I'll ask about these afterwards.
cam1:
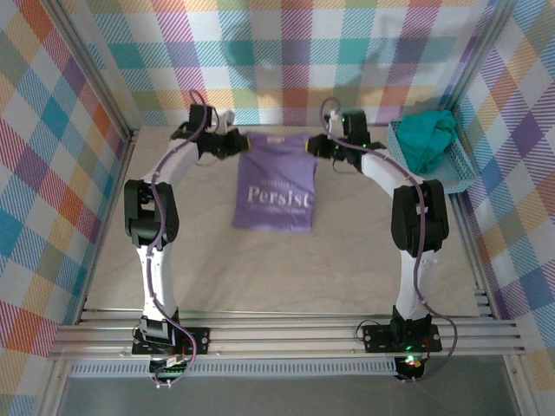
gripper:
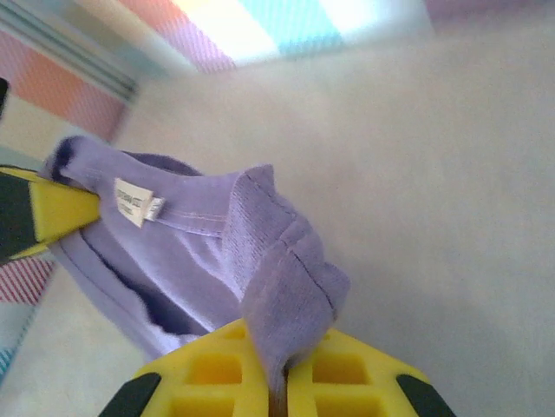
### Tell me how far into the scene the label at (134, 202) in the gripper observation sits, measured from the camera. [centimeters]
17.3 cm

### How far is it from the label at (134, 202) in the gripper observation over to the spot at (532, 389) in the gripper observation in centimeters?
22.1 cm

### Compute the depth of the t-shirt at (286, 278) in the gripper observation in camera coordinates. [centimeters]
7.4 cm

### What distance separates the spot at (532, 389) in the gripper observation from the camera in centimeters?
16.9 cm

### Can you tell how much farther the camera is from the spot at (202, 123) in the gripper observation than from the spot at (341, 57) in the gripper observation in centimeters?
12.5 cm

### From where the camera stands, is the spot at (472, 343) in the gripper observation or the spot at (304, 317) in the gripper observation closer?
the spot at (304, 317) in the gripper observation

